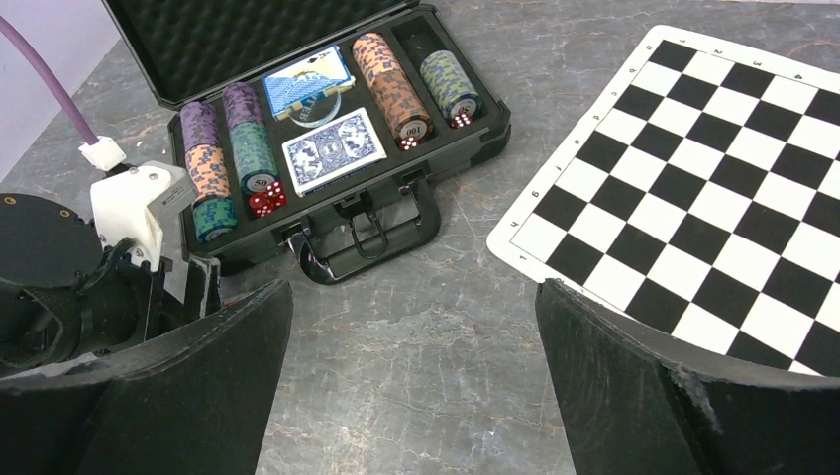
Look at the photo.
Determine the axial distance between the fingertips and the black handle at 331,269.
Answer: 14.6 centimetres
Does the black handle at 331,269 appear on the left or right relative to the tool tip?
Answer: left
